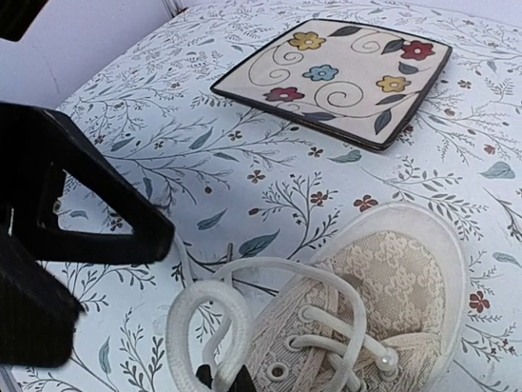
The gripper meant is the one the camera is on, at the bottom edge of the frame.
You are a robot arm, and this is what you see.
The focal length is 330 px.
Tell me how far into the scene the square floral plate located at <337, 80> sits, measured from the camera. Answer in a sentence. Relative to the camera, the square floral plate located at <337, 80> sits at a depth of 0.299 m.
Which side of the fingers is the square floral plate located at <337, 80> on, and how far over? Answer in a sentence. The lateral move that lines the hand up with the square floral plate located at <337, 80> is 0.120 m right.
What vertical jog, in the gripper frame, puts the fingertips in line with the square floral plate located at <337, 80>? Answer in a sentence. The up/down offset of the square floral plate located at <337, 80> from the tool axis, in the gripper's own frame, is 0.081 m up.
